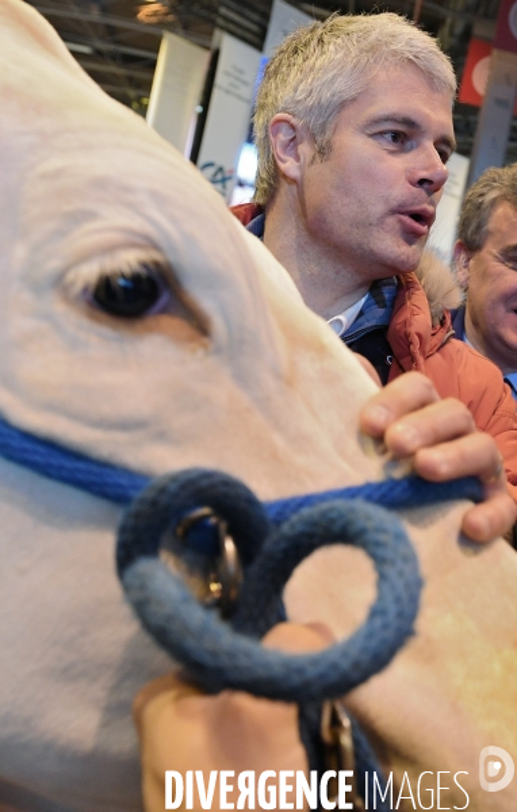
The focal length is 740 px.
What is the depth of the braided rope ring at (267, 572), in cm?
40.0
